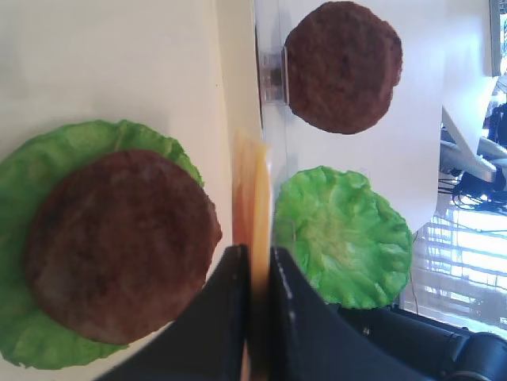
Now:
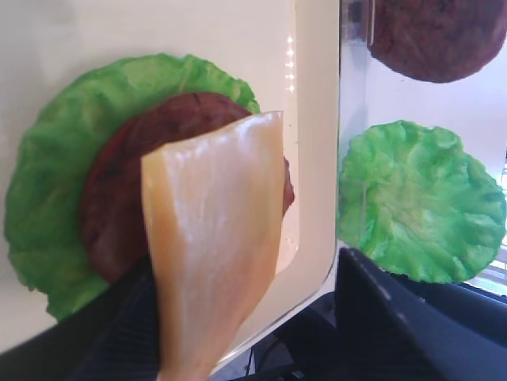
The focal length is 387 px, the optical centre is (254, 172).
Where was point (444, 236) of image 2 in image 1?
[366, 265]
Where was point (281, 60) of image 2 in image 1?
[214, 120]
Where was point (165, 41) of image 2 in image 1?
[105, 108]
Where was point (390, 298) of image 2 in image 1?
on the gripper
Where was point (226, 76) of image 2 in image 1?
[158, 135]
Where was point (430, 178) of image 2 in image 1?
[348, 214]
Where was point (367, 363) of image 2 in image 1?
on the gripper
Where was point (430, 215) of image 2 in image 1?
[352, 247]
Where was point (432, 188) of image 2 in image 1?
[351, 223]
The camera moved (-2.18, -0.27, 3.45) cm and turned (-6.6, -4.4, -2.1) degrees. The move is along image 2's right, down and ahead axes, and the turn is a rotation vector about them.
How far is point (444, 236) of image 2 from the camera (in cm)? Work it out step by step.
Match in image 1: (366, 265)
Lens distortion: small
Corrected for the turn = (366, 265) rotated by (6.6, 4.4, 2.1) degrees = (393, 225)
Disparity in x = 393 - 444 = -51 px
Pixels from centre = 393 - 254 = 139 px
Depth = (focal length * move right - pixels from centre * move ahead) / disparity = (387 * (-2.18) - 139 * 3.45) / (-51) = (-843.66 - 479.55) / (-51) = -1323.21 / (-51) = 25.9 cm
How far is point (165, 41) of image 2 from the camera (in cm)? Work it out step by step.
Match in image 1: (105, 108)
Lens distortion: small
Corrected for the turn = (105, 108) rotated by (6.6, 4.4, 2.1) degrees = (138, 58)
Disparity in x = 138 - 165 = -27 px
Pixels from centre = 138 - 254 = -116 px
Depth = (focal length * move right - pixels from centre * move ahead) / disparity = (387 * (-2.18) - (-116) * 3.45) / (-27) = (-843.66 - (-400.2)) / (-27) = -443.46 / (-27) = 16.4 cm
